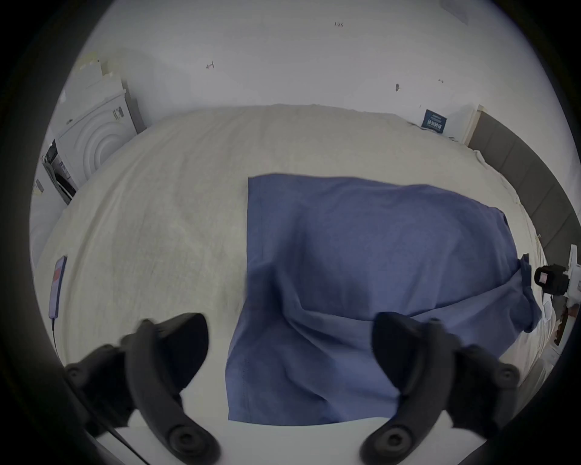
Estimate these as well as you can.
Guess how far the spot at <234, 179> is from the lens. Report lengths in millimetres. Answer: Around 274 mm.
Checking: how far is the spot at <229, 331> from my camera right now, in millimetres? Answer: Around 146 mm.
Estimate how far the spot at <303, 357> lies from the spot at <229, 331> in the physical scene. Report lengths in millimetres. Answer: Around 76 mm.
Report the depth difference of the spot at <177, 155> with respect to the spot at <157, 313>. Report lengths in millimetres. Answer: Around 198 mm.
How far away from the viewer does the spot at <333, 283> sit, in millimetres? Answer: Around 177 mm.
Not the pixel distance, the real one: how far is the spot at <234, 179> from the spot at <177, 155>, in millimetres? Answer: Around 227 mm.
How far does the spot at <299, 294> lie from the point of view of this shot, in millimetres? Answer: Around 170 mm.
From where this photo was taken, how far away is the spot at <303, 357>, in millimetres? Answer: Around 134 mm.
